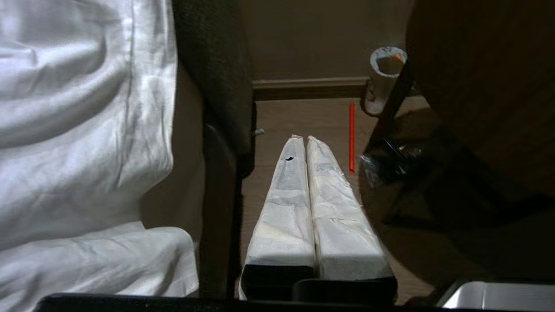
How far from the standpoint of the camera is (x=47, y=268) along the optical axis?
0.496 ft

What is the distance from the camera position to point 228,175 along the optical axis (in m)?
0.590

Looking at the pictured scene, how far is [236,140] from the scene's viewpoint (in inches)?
24.06

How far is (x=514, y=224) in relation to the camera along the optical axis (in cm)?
66.8

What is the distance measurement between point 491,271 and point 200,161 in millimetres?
698

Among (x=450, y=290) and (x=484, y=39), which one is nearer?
(x=484, y=39)

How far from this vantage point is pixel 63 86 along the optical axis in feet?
0.600

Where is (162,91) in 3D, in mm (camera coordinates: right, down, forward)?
(-102, -62, 248)

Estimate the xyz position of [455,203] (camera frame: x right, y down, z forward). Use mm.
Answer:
(449, 106, 695)

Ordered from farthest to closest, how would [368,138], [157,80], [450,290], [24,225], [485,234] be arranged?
[368,138]
[485,234]
[450,290]
[157,80]
[24,225]

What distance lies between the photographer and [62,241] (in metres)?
0.168

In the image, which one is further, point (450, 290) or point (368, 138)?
point (368, 138)

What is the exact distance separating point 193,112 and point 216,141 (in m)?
0.102

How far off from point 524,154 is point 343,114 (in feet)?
2.024

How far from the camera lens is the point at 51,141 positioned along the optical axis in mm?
174

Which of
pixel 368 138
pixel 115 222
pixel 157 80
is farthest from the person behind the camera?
pixel 368 138

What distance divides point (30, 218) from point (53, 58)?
10.5 cm

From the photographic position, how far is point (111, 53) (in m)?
0.224

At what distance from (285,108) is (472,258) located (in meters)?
0.630

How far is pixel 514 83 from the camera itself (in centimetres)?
22.0

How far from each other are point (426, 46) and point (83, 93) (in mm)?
325

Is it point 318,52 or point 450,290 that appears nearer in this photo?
point 450,290

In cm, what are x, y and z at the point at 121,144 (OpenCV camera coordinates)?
(-11.2, -1.1, 20.0)
